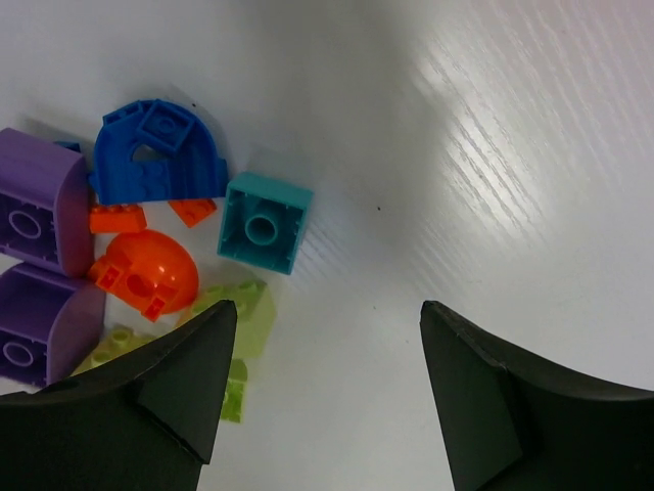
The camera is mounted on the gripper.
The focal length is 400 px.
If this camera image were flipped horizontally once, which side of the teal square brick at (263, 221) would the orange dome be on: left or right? Right.
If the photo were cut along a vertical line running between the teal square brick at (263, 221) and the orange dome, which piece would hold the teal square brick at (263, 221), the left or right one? Right.
